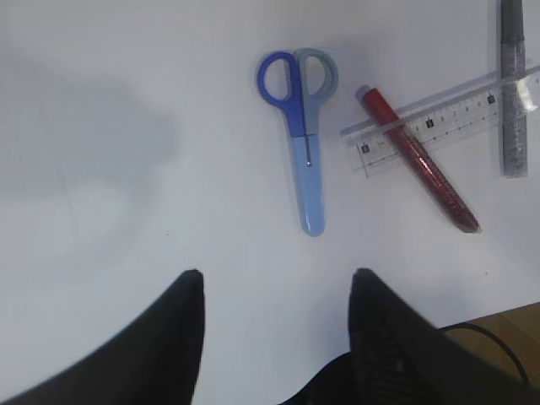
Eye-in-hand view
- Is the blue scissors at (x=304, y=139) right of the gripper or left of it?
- right
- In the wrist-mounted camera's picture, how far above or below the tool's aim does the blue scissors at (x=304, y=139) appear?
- up 0.006 m
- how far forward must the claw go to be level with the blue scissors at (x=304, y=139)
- 0.163 m
